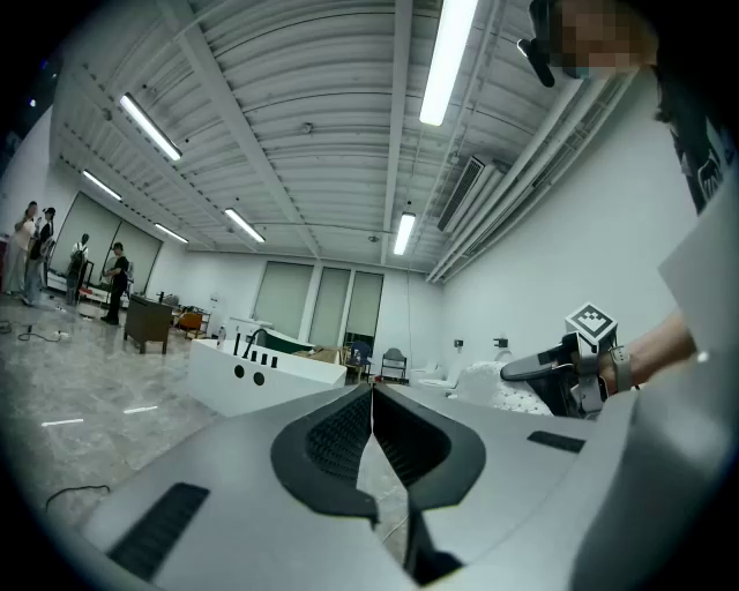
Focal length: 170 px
which nearer the surface at (301, 318) or the surface at (344, 372)	the surface at (344, 372)
spatial distance the surface at (301, 318) to the surface at (416, 285)	10 feet
foreground pick, the surface at (246, 366) vs the surface at (458, 266)	the surface at (246, 366)
depth to the surface at (416, 285)	15 feet
